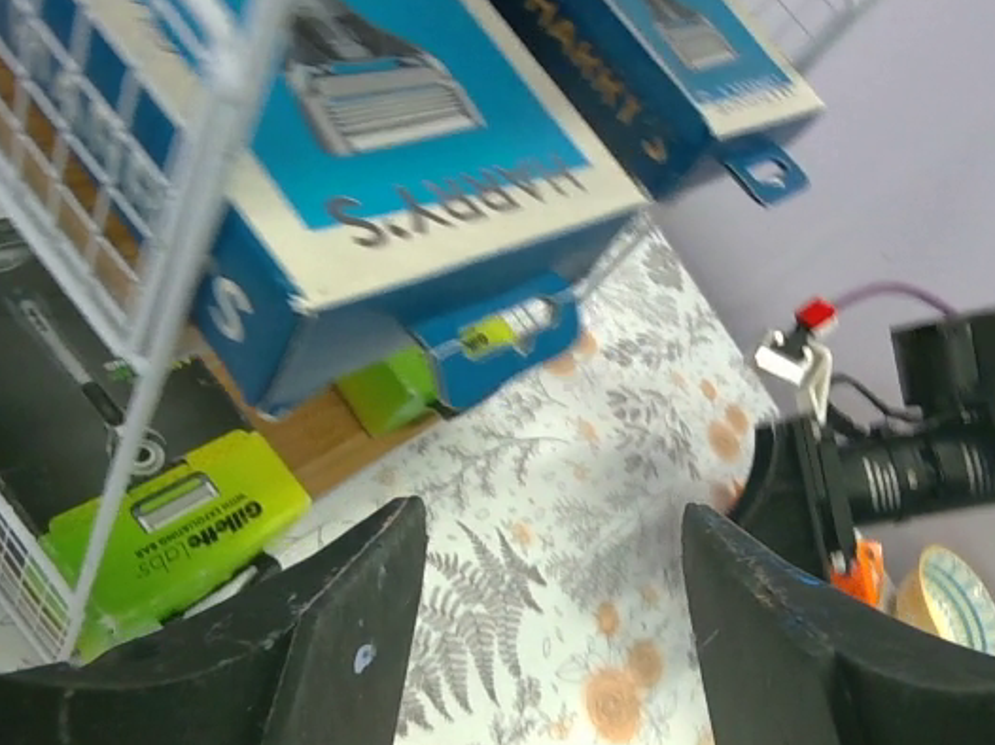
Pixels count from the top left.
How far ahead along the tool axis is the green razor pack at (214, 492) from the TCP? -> about 0.100 m
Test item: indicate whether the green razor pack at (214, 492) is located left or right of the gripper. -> left
